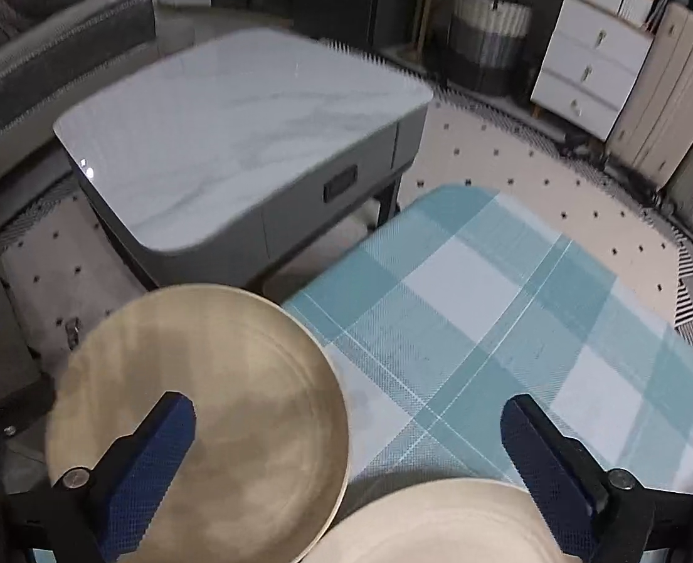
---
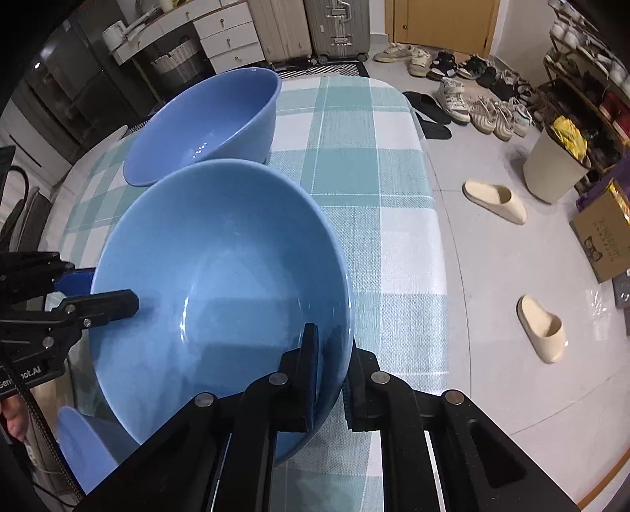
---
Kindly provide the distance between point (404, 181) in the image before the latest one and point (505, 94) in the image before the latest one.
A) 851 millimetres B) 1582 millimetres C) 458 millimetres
A
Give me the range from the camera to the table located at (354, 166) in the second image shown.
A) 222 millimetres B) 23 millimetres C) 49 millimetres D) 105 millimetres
A
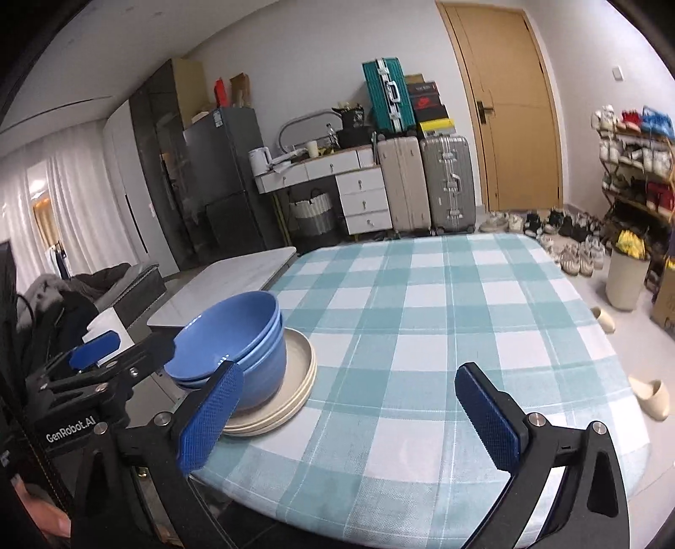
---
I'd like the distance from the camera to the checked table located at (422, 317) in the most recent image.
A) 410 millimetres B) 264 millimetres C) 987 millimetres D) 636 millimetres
A
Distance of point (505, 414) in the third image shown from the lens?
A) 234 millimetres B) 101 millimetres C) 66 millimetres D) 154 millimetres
C
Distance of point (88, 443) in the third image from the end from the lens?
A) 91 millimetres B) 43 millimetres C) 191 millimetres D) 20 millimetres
C
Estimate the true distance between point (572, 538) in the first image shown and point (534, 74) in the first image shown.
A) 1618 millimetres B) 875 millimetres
A
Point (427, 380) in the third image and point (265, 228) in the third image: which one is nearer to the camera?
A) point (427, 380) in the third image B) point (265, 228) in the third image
A
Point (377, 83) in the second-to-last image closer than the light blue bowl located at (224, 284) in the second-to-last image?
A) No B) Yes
A
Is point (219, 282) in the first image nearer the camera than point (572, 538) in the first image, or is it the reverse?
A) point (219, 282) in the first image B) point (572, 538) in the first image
B
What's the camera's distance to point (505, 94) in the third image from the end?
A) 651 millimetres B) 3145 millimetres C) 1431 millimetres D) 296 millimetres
C
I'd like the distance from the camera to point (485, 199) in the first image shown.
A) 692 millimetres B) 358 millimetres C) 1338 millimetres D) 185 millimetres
B
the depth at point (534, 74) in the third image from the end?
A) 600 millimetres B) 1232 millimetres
B
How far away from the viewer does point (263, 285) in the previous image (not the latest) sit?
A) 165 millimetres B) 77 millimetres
A
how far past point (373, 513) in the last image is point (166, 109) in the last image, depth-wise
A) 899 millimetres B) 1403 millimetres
B
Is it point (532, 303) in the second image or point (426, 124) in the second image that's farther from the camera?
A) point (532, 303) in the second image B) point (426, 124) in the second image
B
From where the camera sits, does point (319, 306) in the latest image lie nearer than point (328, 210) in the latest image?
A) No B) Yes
B
